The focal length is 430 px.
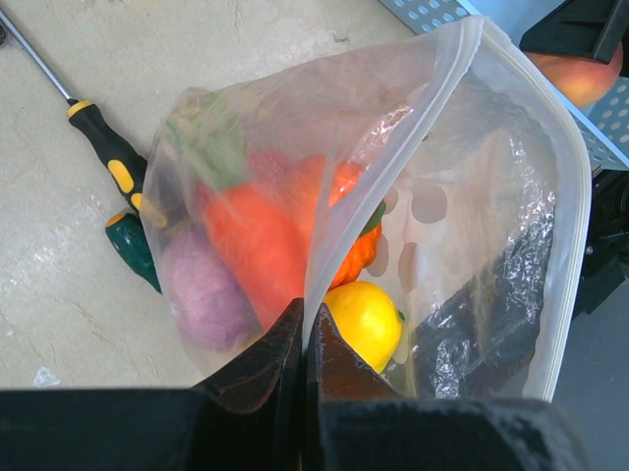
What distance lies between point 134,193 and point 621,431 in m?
0.628

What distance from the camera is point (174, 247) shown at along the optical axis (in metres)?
0.232

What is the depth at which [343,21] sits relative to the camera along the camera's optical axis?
338 millimetres

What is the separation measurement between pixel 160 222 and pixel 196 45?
0.144 metres

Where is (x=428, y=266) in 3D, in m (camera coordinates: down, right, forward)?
(0.015, 0.057, 0.206)

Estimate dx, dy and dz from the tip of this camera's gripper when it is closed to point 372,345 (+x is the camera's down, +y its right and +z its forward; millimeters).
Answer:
(32, 32, 70)

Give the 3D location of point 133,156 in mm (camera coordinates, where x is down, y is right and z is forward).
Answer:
(-53, -122, 291)

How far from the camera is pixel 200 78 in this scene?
12.38 inches

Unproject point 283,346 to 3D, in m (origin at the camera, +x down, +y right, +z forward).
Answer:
(0.026, -0.007, 0.097)

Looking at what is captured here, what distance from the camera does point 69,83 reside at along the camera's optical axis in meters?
0.291

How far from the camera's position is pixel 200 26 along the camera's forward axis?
30.9 cm

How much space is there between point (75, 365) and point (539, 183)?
0.332 m

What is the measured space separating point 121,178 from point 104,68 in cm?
7.8

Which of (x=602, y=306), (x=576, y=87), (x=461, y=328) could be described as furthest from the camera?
(x=602, y=306)

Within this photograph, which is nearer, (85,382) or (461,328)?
(461,328)

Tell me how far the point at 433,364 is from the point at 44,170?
0.919 feet

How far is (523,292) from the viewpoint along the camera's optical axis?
17.1 centimetres

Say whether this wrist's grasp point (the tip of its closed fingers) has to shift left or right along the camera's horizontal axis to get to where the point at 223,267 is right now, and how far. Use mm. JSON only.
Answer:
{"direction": "left", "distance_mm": 42}

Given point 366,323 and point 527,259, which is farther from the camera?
point 366,323

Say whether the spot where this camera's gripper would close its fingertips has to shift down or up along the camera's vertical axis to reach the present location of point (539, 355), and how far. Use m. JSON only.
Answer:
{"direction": "down", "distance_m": 0.024}

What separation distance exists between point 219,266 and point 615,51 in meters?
0.303

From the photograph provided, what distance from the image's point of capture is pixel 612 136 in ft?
1.234

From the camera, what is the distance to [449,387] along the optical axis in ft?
0.653

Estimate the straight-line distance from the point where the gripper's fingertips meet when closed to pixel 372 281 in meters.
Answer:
0.099

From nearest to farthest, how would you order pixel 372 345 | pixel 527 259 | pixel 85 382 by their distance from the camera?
pixel 527 259, pixel 372 345, pixel 85 382

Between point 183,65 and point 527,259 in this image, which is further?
point 183,65

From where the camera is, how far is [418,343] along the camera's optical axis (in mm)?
214
